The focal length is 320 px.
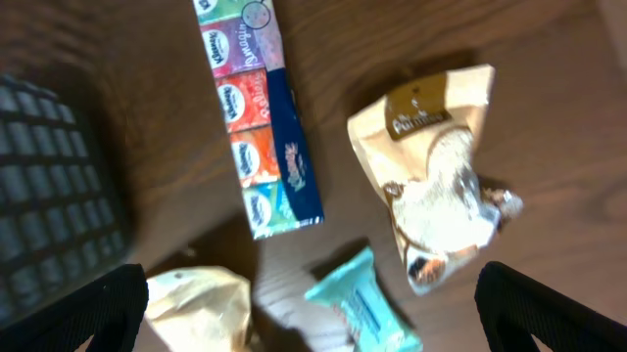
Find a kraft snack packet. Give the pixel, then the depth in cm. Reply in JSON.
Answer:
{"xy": [436, 176], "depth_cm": 33.8}

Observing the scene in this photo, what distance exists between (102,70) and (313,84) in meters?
0.238

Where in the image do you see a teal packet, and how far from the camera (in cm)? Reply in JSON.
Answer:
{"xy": [367, 308], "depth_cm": 33.4}

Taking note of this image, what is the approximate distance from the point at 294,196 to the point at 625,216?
38.4cm

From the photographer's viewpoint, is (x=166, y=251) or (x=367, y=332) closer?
(x=367, y=332)

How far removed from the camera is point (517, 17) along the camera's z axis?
34.8cm

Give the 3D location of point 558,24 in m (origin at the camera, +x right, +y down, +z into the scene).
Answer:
(0.275, -0.166, 0.348)

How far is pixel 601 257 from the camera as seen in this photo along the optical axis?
0.368 meters

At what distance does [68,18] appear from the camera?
0.352m

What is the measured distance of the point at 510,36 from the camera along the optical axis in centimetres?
34.9

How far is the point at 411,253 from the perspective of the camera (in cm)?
35.3

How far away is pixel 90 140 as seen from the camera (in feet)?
1.106

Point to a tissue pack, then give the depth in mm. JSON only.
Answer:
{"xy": [257, 117], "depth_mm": 301}

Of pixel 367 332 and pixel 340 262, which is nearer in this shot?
pixel 367 332

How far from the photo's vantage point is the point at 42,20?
1.156 feet

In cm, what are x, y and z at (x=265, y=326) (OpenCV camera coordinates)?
(-5.4, 18.0, 37.6)

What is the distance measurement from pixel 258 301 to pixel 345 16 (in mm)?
341

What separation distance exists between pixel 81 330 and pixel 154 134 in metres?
0.328

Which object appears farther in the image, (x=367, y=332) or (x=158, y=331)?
(x=158, y=331)

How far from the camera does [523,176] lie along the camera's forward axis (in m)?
0.361
